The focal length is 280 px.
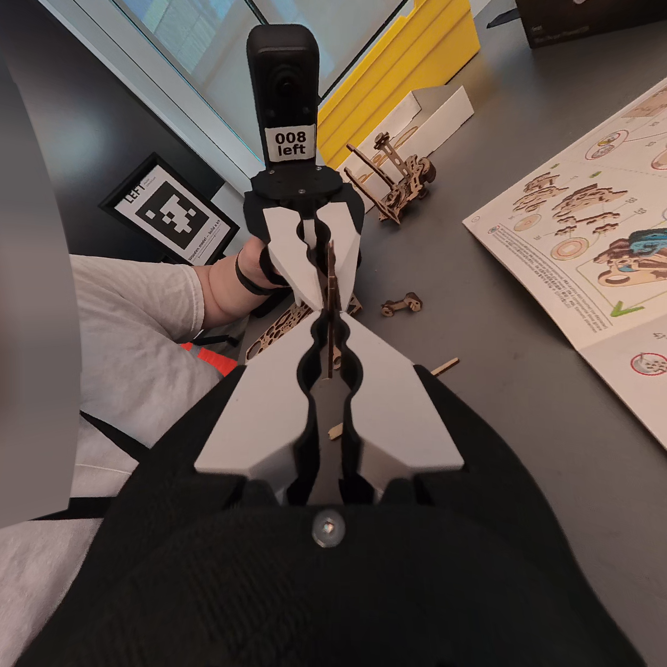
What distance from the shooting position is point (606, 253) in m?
0.131

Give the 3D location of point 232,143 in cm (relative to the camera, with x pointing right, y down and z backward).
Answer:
(-90.2, -170.1, -250.2)

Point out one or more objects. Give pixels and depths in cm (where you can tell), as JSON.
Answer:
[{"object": "open instruction booklet", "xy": [577, 252], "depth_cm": 14.0}, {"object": "white box", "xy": [433, 104]}, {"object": "yellow bin", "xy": [397, 90], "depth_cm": 45.3}, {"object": "partly built wooden model", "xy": [402, 184]}, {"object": "loose stick", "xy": [445, 366], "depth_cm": 17.0}, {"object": "cut-out wooden sheet", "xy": [278, 332]}]

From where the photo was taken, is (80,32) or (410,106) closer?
(410,106)

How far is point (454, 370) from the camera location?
0.168m

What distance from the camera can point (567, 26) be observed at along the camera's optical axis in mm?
269

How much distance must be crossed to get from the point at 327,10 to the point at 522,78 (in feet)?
9.096

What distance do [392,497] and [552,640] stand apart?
28 mm

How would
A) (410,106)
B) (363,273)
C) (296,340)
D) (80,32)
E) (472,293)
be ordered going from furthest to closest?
(80,32) > (410,106) > (363,273) > (472,293) > (296,340)

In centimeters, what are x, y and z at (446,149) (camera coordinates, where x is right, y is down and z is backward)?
(13.5, -21.9, -33.4)

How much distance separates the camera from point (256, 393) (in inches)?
3.30

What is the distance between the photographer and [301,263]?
6.87 inches

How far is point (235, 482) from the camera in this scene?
0.062 m

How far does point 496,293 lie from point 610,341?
2.53 inches

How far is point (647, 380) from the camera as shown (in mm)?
106

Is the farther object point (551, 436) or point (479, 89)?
point (479, 89)

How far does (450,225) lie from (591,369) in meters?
0.167

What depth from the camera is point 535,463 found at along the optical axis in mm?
118
